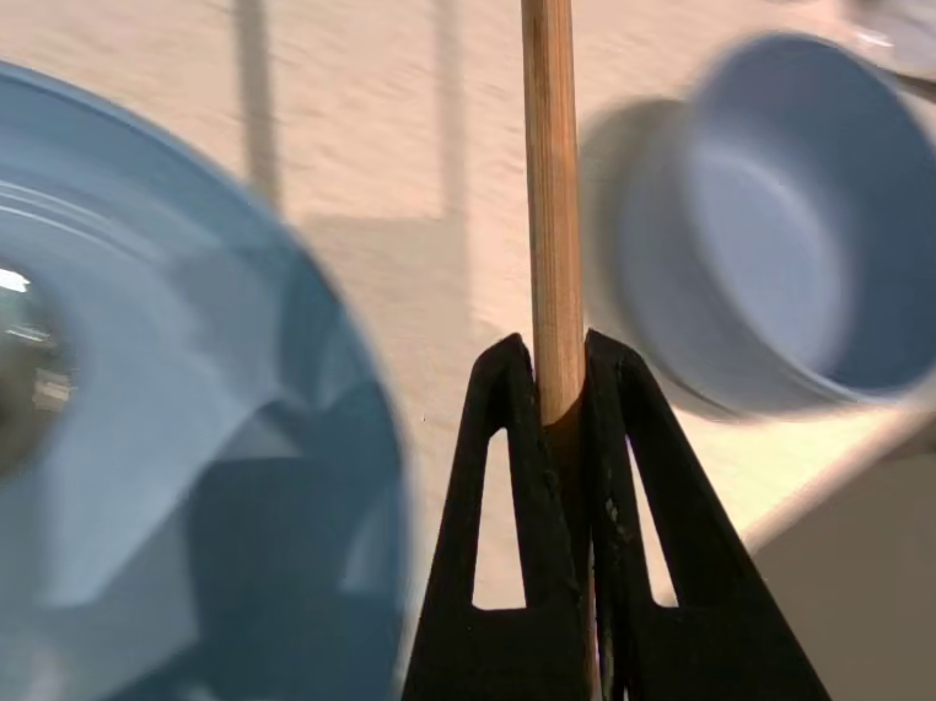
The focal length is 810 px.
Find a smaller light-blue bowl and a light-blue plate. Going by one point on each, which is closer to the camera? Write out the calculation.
Smaller light-blue bowl: pixel (790, 224), depth ≈ 29.9 cm
Light-blue plate: pixel (124, 645), depth ≈ 18.5 cm
Comparison: 18.5 < 29.9
Answer: light-blue plate
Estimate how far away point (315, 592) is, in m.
0.198
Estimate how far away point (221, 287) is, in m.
0.207
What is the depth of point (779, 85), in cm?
27.4
